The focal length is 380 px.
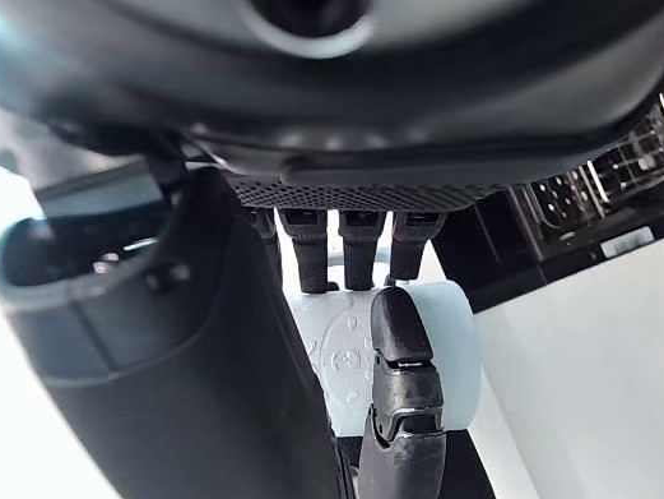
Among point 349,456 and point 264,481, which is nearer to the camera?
point 264,481

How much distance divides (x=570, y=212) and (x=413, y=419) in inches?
15.69

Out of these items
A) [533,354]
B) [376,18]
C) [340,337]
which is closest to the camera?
[376,18]

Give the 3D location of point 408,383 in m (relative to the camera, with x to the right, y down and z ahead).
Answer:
(0.022, 0.038, 0.108)

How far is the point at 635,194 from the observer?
40.8 cm

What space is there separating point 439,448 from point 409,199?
0.226 feet

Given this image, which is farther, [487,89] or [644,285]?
[644,285]

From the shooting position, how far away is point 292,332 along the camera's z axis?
3.03 inches

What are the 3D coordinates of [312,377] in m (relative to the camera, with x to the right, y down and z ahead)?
(-0.004, 0.028, 0.084)

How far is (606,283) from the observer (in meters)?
0.393

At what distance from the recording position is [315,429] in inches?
3.15

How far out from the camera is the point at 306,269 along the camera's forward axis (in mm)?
156

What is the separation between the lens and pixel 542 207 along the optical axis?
0.414m

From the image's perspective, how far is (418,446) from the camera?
10.2cm

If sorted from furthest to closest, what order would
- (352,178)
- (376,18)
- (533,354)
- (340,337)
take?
1. (533,354)
2. (340,337)
3. (352,178)
4. (376,18)

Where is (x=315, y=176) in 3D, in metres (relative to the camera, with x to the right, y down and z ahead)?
(-0.003, -0.012, 0.065)

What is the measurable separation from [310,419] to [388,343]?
4.5 cm

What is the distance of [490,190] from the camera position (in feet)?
0.259

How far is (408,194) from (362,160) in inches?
1.09

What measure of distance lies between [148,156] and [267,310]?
0.030 meters

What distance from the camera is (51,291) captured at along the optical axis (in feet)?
0.158

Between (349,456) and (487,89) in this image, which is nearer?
(487,89)
